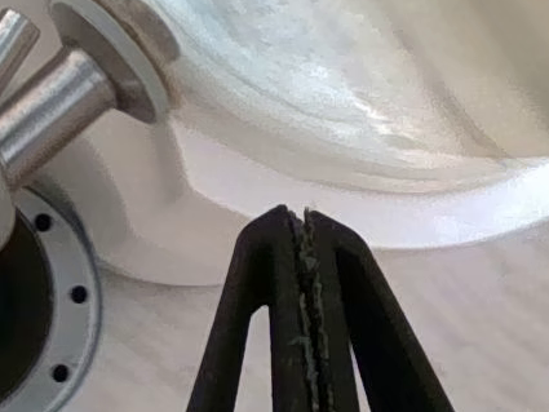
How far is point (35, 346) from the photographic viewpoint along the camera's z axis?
234 millimetres

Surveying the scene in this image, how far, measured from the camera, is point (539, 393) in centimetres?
47.1

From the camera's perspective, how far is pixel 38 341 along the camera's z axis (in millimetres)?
235

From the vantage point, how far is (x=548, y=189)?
0.20 meters

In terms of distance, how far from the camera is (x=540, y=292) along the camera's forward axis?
18.94 inches

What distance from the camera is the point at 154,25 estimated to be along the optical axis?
6.23 inches

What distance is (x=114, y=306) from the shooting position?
399 millimetres
